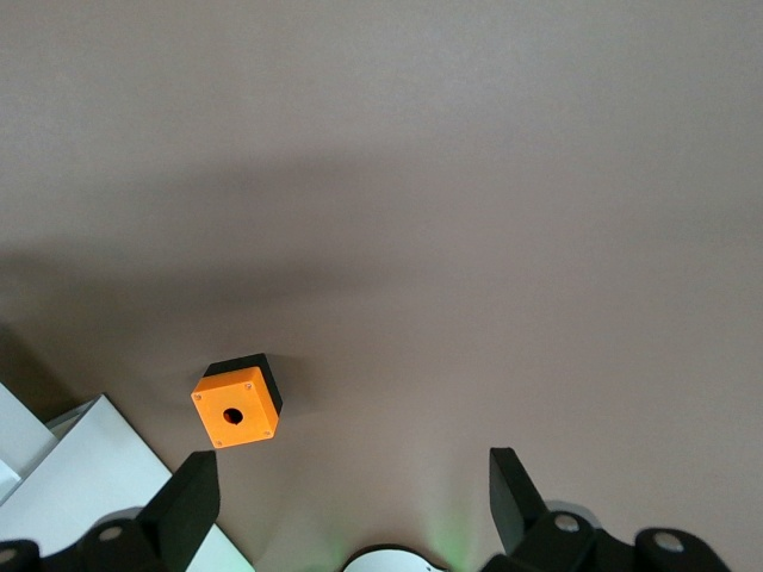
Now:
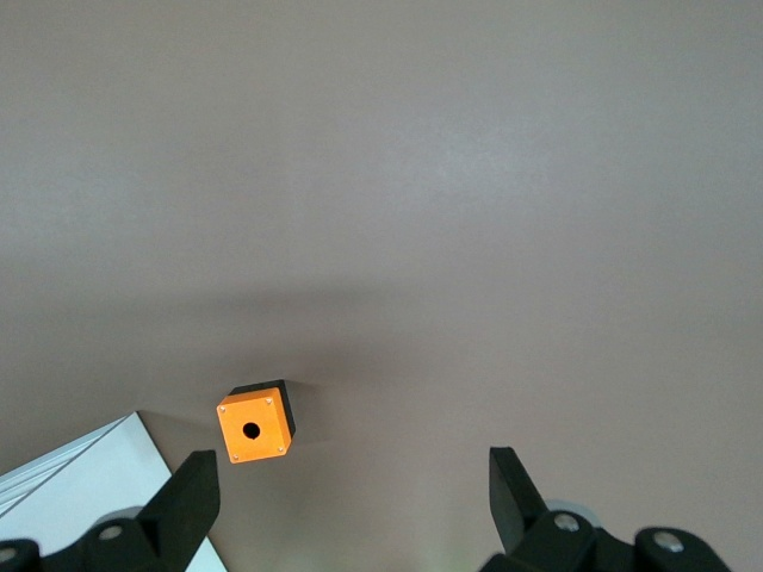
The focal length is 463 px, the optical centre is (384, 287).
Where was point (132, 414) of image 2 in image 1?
[100, 397]
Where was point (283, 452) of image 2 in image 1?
[270, 434]
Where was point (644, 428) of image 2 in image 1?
[654, 384]
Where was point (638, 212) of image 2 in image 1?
[673, 149]
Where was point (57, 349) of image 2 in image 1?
out of view
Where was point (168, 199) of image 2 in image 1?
[98, 153]
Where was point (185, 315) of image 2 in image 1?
[142, 289]
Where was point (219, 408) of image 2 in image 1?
[195, 394]
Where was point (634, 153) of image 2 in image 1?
[678, 73]
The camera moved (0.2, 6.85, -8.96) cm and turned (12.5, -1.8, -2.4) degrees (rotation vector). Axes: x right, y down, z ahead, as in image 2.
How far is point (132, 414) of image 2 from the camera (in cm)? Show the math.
Same point in image 1: (100, 397)
Lens distortion: small
Corrected for the turn = (100, 397) rotated by (-12.5, 1.8, 2.4) degrees = (92, 495)
Parallax in y = 495 − 414 = 81 px
Pixels from centre = 495 − 287 = 208 px
Depth = (focal length × move down − pixels from centre × move ahead) / parallax = (463 × 6.85 − 208 × (-8.96)) / 81 = (3171.55 − (-1863.68)) / 81 = 5035.23 / 81 = 62.2 cm
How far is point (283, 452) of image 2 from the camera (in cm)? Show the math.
Same point in image 1: (270, 434)
Lens distortion: small
Corrected for the turn = (270, 434) rotated by (-12.5, 1.8, 2.4) degrees = (266, 548)
Parallax in y = 548 − 452 = 96 px
Pixels from centre = 548 − 287 = 261 px
Depth = (focal length × move down − pixels from centre × move ahead) / parallax = (463 × 6.85 − 261 × (-8.96)) / 96 = (3171.55 − (-2338.56)) / 96 = 5510.11 / 96 = 57.4 cm
